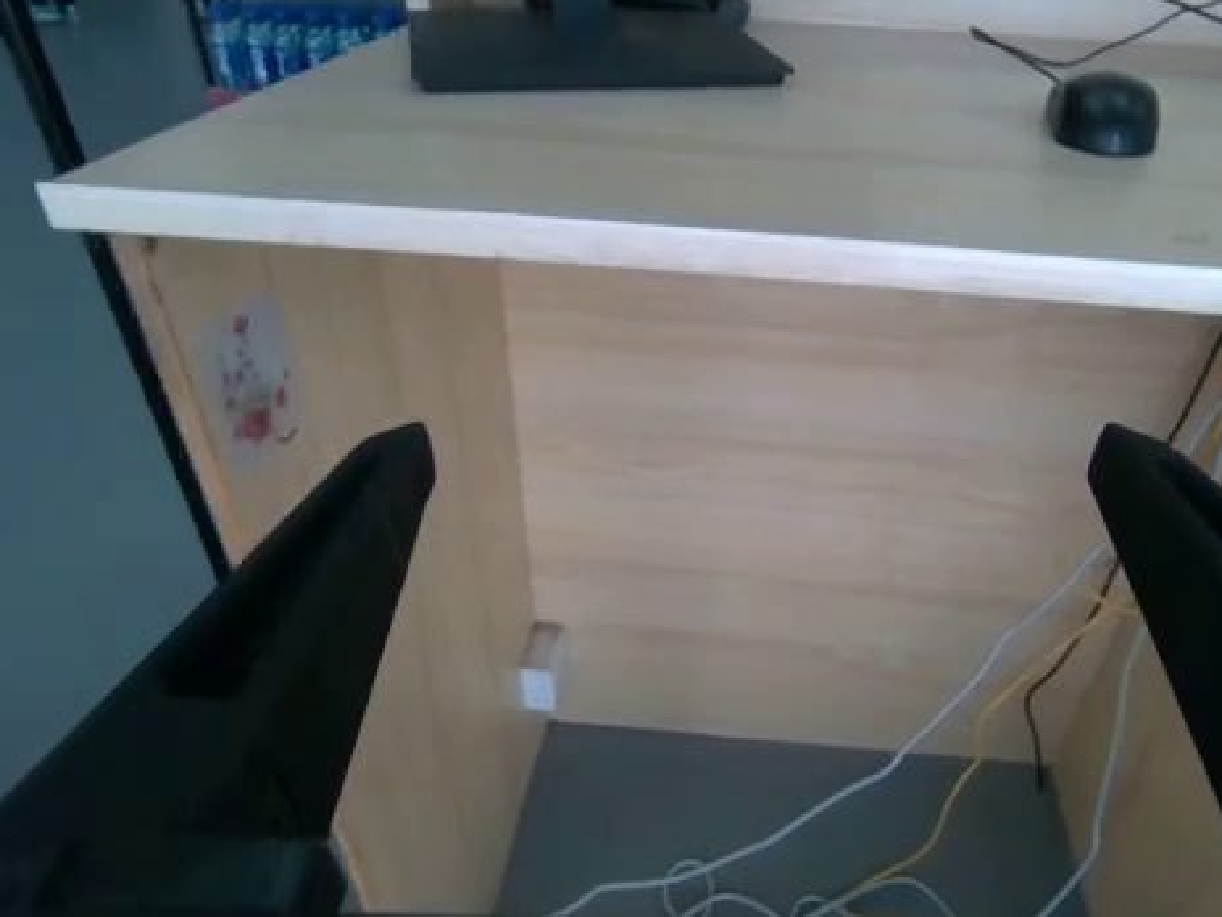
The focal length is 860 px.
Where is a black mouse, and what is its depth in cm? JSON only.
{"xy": [1102, 104], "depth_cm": 43.0}
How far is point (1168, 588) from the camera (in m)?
0.11
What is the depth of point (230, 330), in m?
0.45
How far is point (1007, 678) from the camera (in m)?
1.08
